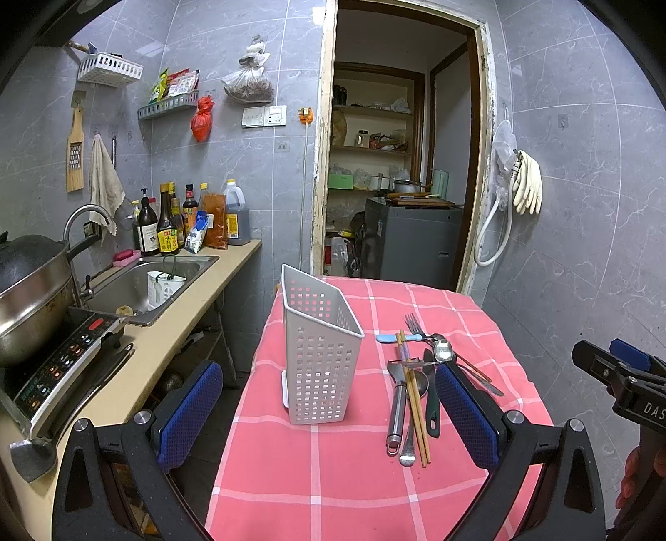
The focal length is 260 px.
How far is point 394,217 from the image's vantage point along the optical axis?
1329mm

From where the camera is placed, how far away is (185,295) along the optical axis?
0.554 meters

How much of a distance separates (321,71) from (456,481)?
119.1cm

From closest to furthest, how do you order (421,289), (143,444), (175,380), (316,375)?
(143,444) < (316,375) < (421,289) < (175,380)

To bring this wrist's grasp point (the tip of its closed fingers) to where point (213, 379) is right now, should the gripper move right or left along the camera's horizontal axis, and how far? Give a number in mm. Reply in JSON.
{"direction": "left", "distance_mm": 49}

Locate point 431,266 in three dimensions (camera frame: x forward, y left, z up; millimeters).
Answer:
(1465, -622, 140)

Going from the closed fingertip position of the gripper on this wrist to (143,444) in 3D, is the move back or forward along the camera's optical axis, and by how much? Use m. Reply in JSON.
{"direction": "back", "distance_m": 0.081}

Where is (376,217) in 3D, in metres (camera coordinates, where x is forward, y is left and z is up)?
(1.523, -0.292, 0.449)

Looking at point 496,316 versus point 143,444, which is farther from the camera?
point 496,316

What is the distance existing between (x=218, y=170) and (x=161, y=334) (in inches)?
29.35

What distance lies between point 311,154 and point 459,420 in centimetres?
98.0

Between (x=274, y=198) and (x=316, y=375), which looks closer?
(x=316, y=375)

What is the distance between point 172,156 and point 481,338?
4.118 feet

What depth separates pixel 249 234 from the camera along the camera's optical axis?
0.956 metres

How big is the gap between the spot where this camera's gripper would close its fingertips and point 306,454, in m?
0.193

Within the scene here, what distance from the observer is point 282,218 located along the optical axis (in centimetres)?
97.8

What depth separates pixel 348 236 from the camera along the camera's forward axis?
2190 millimetres

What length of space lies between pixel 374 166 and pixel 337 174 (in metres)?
0.422

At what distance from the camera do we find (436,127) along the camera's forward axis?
63.90 inches

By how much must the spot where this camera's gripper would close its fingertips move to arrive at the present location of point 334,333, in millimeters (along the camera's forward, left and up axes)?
(101, -6, -5)

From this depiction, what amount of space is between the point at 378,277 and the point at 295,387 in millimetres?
1316

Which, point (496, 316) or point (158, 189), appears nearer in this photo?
point (158, 189)

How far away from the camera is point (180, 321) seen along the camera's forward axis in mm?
460

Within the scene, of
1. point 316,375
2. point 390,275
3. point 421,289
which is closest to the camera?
point 316,375

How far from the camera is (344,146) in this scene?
1.960 m

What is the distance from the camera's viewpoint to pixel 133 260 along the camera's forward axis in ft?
2.452

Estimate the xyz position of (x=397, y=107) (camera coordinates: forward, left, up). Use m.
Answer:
(1.757, -0.600, 1.592)
